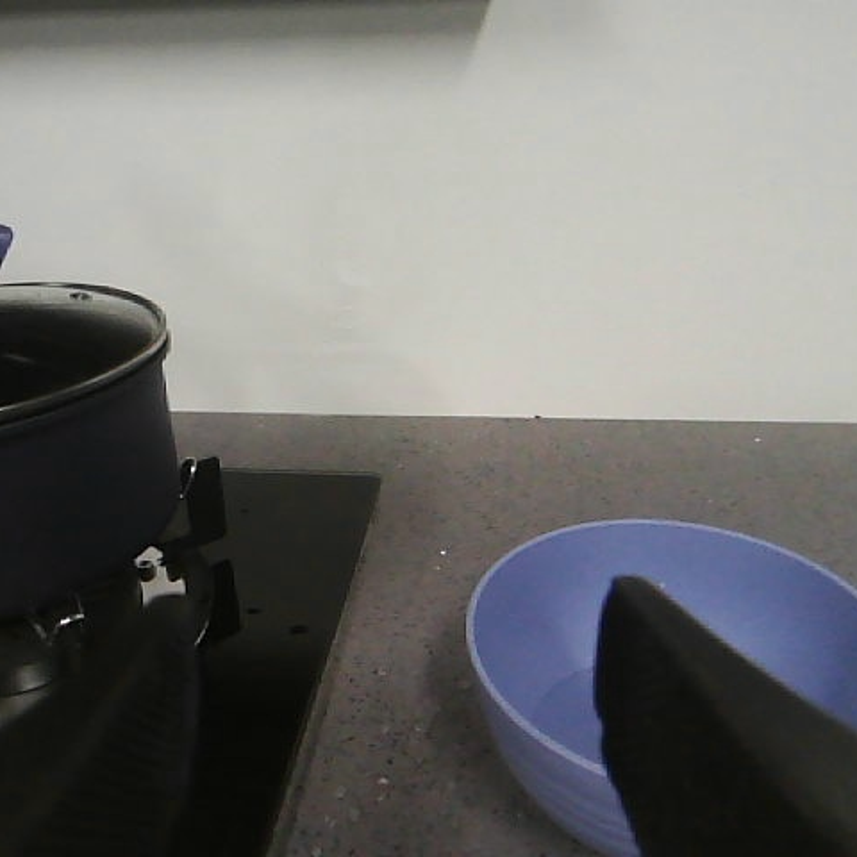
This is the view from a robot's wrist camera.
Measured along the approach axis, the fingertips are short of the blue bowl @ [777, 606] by 200 mm.
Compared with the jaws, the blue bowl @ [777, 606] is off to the right.
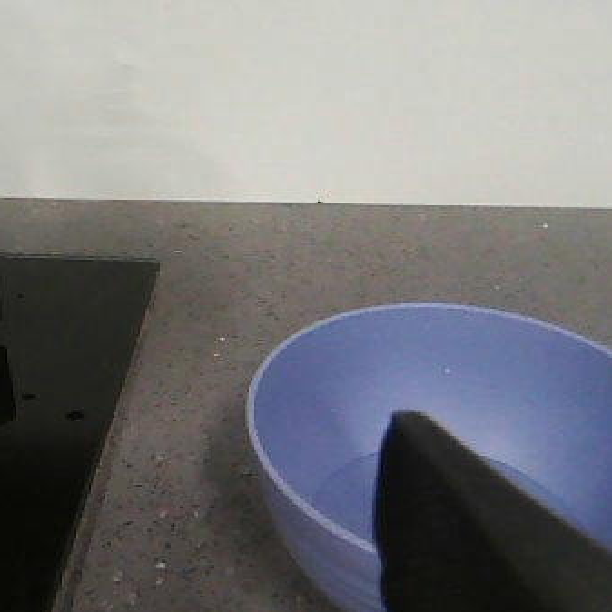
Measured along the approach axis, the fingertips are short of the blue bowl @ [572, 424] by 198 mm.
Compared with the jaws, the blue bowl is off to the right.
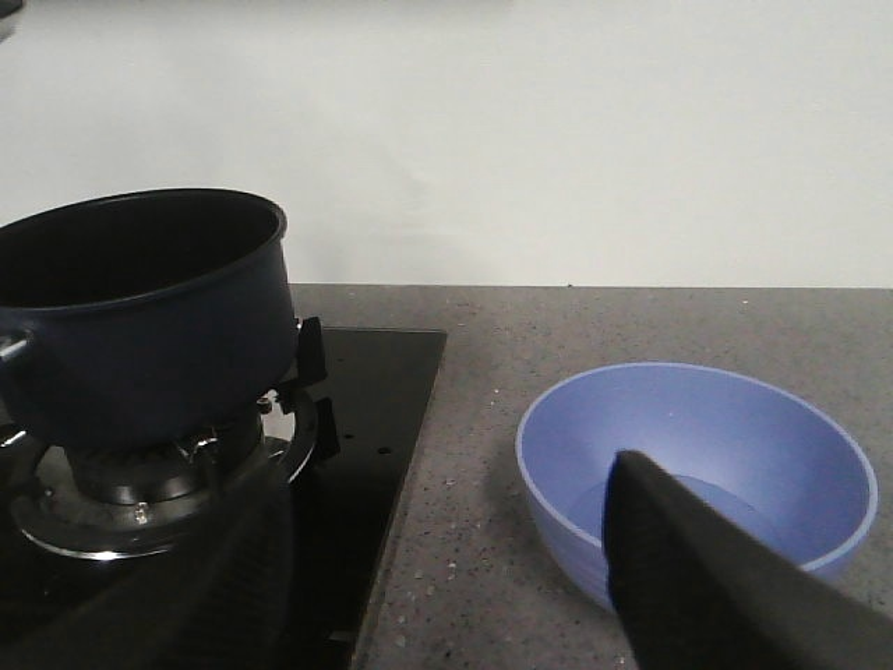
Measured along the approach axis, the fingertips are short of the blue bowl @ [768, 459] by 197 mm.
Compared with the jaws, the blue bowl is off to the right.
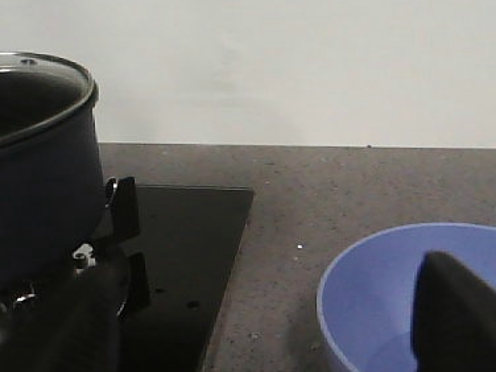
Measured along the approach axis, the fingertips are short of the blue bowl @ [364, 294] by 221 mm.
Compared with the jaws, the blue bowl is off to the right.
